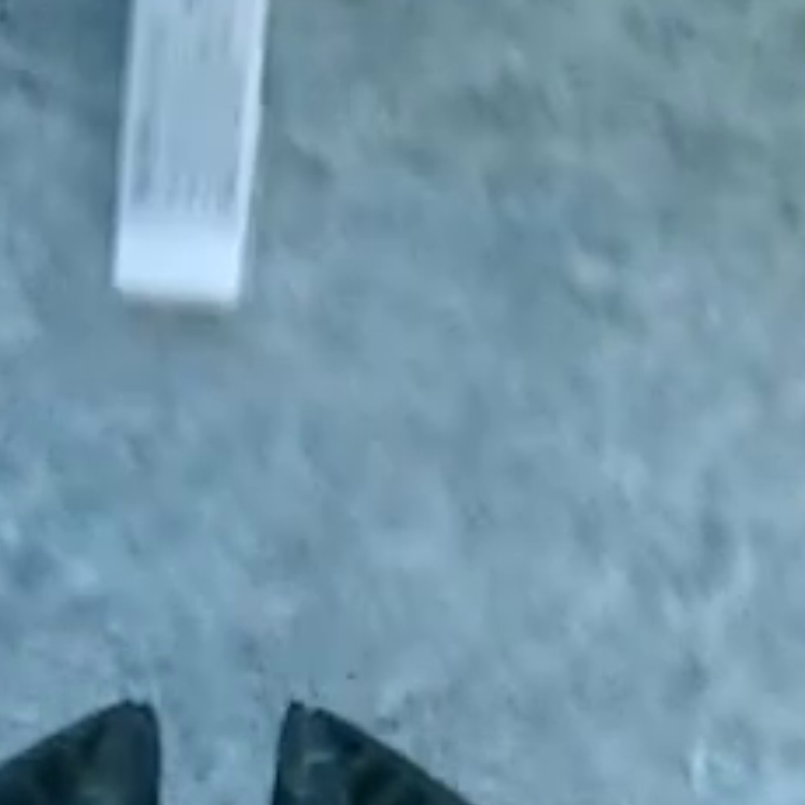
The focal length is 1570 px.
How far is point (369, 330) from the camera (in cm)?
20.2
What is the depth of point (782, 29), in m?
0.19
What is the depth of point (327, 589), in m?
0.21
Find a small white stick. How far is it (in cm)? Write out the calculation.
Position in the image: (194, 26)
Edges: (132, 21), (265, 29)
Size in pixels = √((265 - 132)² + (29 - 21)²) = 133 px
Physical size ≈ 1.7 cm
Distance from the camera = focal length × physical size / size in pixels = 1570 × 1.7 / 133 = 20.1 cm
